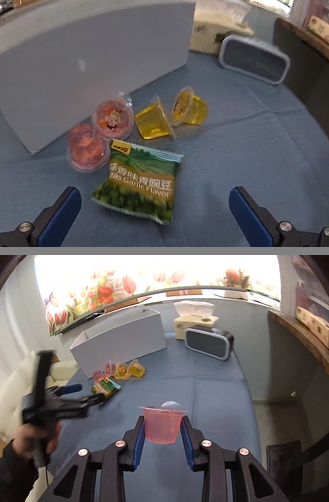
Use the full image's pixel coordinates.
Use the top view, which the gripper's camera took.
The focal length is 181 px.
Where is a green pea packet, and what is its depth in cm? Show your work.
Location: (140, 187)
Endpoints: (108, 174), (175, 190)
Apparent size = √((175 − 108)² + (190 − 174)²) = 69 px
Actual size ≈ 5.6 cm
Depth = focal length × actual size ÷ apparent size = 181 × 5.6 ÷ 69 = 14.7 cm
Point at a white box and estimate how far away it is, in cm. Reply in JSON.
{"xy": [89, 56], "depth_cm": 15.9}
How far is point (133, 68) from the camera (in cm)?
21.8
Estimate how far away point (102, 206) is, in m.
0.145
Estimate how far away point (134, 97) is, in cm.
24.0
